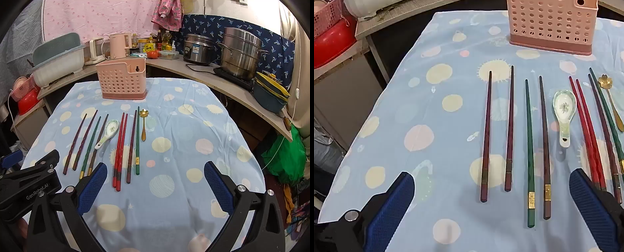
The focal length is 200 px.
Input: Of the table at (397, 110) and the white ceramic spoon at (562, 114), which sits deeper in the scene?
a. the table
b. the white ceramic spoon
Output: a. the table
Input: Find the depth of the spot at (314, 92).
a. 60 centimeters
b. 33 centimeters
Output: a. 60 centimeters
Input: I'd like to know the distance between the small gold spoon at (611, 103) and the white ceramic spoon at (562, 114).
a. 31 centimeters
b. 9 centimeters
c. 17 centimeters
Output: b. 9 centimeters
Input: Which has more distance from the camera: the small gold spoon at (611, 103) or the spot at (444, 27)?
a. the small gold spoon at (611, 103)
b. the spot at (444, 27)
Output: b. the spot at (444, 27)
